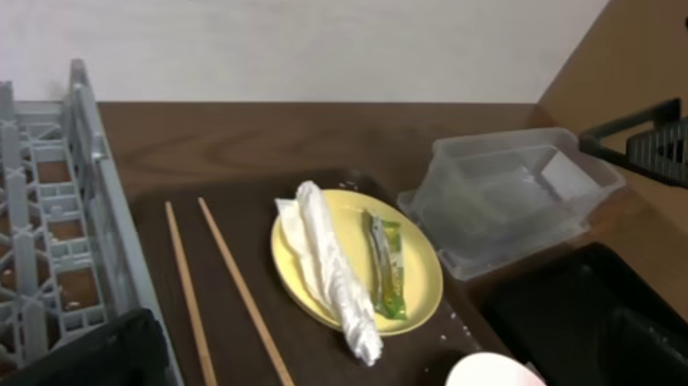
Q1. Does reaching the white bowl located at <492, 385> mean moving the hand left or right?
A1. From what I can see, right.

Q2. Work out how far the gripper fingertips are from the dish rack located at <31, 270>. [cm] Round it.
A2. Around 30 cm to the dish rack located at <31, 270>.

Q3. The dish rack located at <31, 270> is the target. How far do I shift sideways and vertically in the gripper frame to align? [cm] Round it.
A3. In the gripper's own frame, pointing the fingers straight at the dish rack located at <31, 270> calls for a shift of 22 cm to the left and 12 cm down.

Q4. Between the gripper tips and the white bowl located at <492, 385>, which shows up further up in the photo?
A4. The gripper tips are further up in the photo.

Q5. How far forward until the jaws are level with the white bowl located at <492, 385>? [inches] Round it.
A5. 8 in or so.

